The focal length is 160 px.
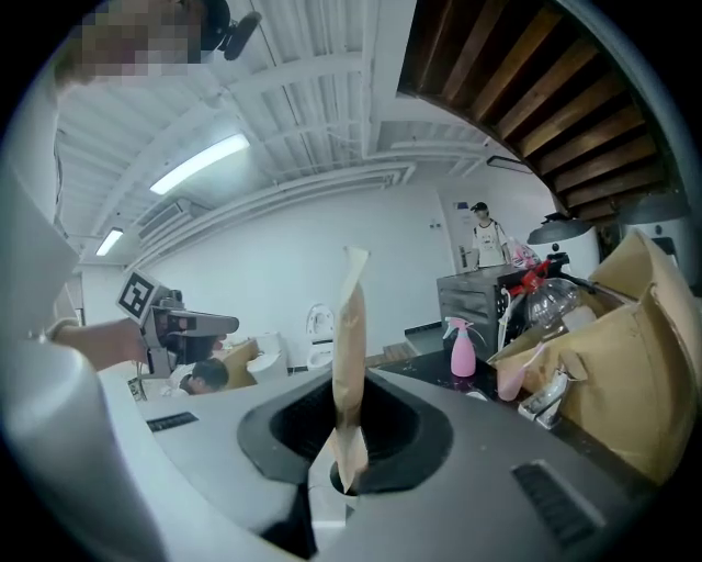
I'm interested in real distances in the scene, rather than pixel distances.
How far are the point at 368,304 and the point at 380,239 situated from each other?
0.947 m

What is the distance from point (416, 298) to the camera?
232.8 cm

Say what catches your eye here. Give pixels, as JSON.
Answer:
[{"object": "paper-wrapped toothbrush", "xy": [351, 339]}]

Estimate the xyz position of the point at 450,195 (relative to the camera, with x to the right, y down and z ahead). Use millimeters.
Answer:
(1638, -1454, 2293)

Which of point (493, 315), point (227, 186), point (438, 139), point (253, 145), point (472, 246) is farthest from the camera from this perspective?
point (472, 246)

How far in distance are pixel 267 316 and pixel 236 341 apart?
657 mm

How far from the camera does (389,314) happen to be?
2.334 metres

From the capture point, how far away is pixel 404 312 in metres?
2.334

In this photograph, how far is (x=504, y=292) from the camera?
1.730ft

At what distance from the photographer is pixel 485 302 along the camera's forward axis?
595mm

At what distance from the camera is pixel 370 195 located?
2.294m

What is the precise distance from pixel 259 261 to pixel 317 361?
167.9 centimetres

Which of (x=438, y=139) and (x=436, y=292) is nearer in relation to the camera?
(x=438, y=139)

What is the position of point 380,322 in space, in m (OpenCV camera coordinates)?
(0.423, 0.553, 2.336)

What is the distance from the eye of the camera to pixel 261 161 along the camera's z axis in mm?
1631

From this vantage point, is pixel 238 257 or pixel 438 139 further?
pixel 238 257

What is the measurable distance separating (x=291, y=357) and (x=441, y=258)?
2.750m

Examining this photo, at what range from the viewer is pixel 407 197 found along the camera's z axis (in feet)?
7.533
